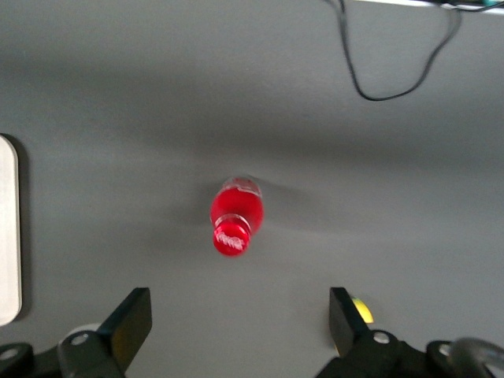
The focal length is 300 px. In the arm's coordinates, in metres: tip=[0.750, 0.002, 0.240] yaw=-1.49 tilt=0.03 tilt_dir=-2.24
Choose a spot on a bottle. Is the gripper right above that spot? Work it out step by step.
Bottle: at (237, 212)
Where the gripper would land: (241, 248)
Gap right in the picture ~ -0.004 m
Gap up in the picture ~ 0.019 m
Picture right, in the arm's axes = (cos(yaw), sin(yaw)) = (cos(-1.49), sin(-1.49)) = (0.081, -0.997)
Picture up, in the arm's axes = (-sin(yaw), cos(yaw)) = (0.997, 0.081)
Move = gap right * picture right + gap up * picture up = -0.004 * (0.081, -0.997) + 0.019 * (0.997, 0.081) = (0.019, 0.006) m
Goal = tip + move = (0.750, 0.002) + (0.019, 0.006) = (0.769, 0.008) m
Length of the move = sqrt(0.019**2 + 0.006**2) = 0.01992 m
Lined up (within 0.02 m)? 0.01992 < 0.02, so yes
